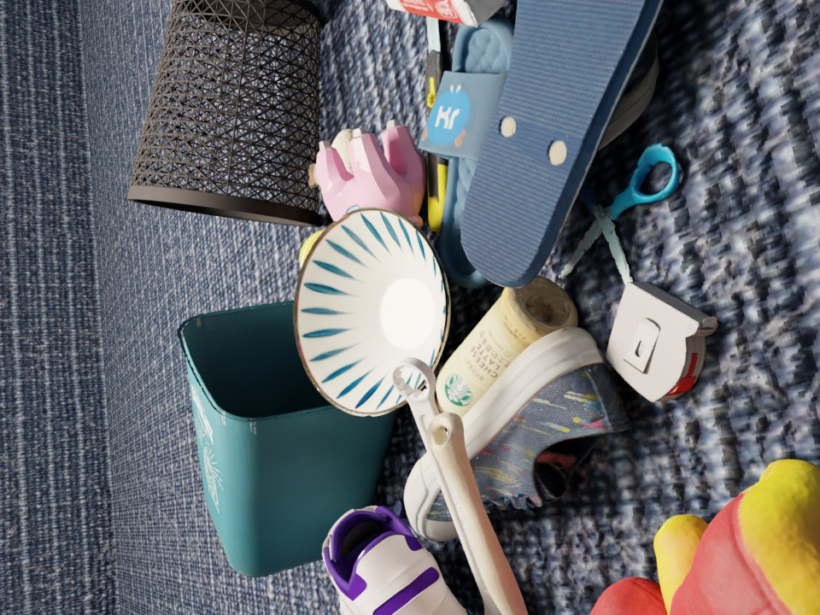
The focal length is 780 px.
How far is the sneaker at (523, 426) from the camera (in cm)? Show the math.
Edge pixels: (600, 352), (418, 536)
True size parallel to the image plane ≈ 18.5 cm
Apparent size = √((600 - 418)² + (536 - 352)²) = 259 px
Depth = focal length · true size / apparent size = 780 · 18.5 / 259 = 55.7 cm
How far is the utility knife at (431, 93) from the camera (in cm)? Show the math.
Edge pixels: (436, 18), (436, 232)
True size parallel to the image plane ≈ 18.8 cm
Apparent size = 232 - 18 = 214 px
Depth = focal length · true size / apparent size = 780 · 18.8 / 214 = 68.5 cm
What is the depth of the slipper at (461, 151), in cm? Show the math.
Edge pixels: (492, 17), (464, 287)
True size parallel to the image plane ≈ 21.0 cm
Apparent size = √((492 - 464)² + (287 - 17)²) = 271 px
Depth = focal length · true size / apparent size = 780 · 21.0 / 271 = 60.4 cm
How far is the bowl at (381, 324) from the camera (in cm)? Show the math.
Edge pixels: (372, 208), (372, 417)
True size parallel to the image plane ≈ 18.3 cm
Apparent size = 417 - 208 = 209 px
Depth = focal length · true size / apparent size = 780 · 18.3 / 209 = 68.3 cm
